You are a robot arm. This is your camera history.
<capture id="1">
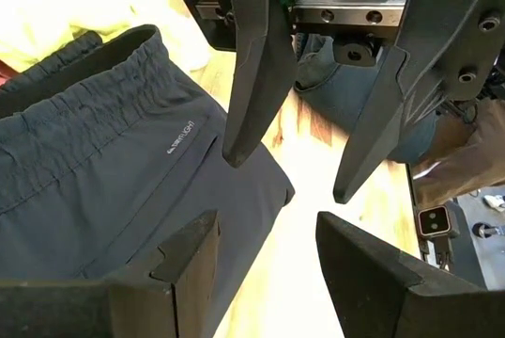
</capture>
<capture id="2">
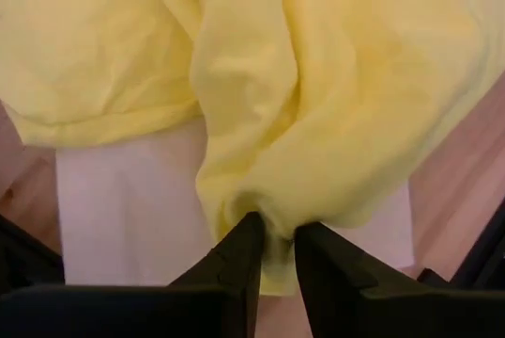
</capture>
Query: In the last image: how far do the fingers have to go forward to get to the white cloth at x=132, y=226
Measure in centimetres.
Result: Roughly 3.6 cm.
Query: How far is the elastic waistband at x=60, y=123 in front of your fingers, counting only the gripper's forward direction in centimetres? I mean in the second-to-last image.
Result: Approximately 10.0 cm.
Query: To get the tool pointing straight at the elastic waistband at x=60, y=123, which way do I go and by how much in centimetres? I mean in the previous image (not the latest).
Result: Move 12.8 cm to the left and 1.9 cm up.
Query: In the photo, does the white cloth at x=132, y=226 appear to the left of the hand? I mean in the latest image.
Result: yes
